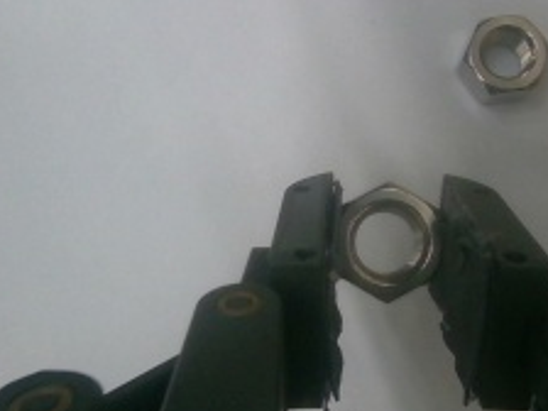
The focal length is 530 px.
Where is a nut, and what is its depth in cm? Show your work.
Location: (505, 30)
Edges: (483, 101), (525, 18)
Span in the image = √((525 − 483)² + (101 − 18)²) = 93 px
Actual span ≈ 2.4 cm
Depth = focal length × actual span / span in the image = 530 × 2.4 / 93 = 13.7 cm
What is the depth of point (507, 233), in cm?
8.1
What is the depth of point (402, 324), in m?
0.15
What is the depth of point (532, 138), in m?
0.15
